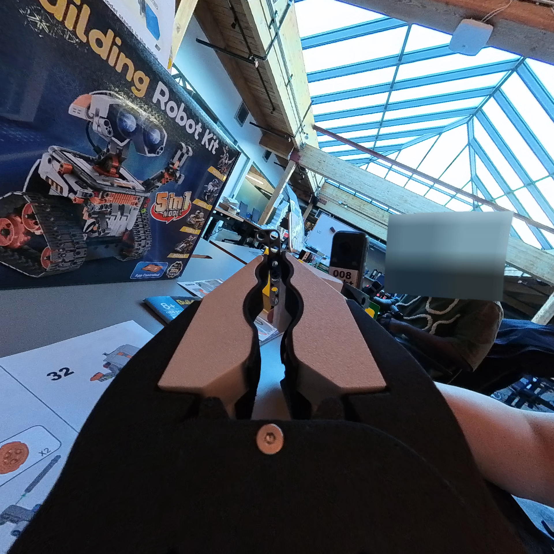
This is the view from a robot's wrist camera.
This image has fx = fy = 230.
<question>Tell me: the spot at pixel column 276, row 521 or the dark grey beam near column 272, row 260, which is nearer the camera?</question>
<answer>the spot at pixel column 276, row 521</answer>
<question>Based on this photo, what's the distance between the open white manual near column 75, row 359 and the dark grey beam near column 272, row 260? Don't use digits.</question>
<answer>sixteen centimetres</answer>
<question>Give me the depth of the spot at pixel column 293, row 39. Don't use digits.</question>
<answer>four hundred centimetres</answer>
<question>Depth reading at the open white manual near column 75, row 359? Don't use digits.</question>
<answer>sixteen centimetres</answer>
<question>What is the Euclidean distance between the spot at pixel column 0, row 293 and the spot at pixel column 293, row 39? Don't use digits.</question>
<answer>five hundred sixty-three centimetres</answer>
